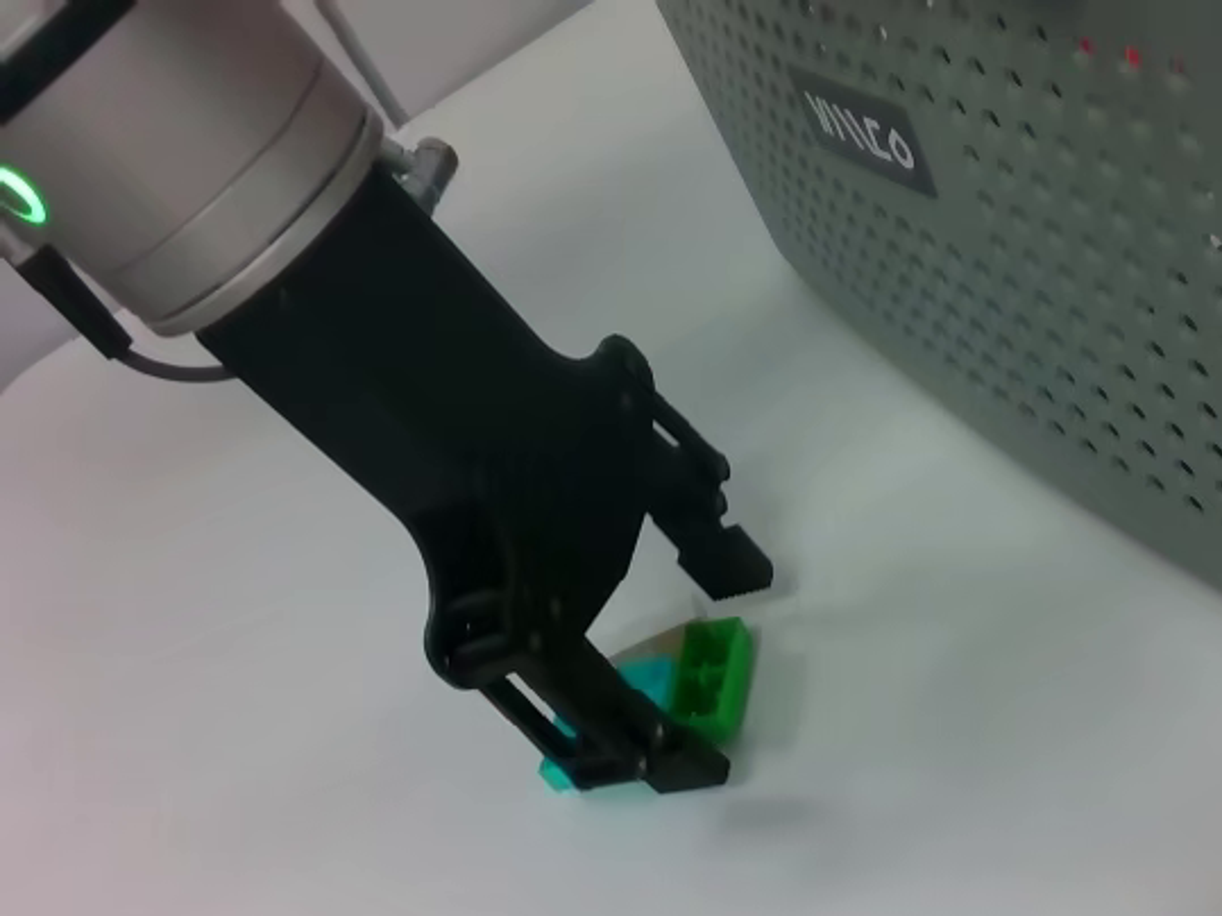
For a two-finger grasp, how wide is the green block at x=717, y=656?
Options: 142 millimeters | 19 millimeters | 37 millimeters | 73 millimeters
19 millimeters
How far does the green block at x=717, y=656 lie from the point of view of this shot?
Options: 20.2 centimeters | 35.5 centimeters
35.5 centimeters
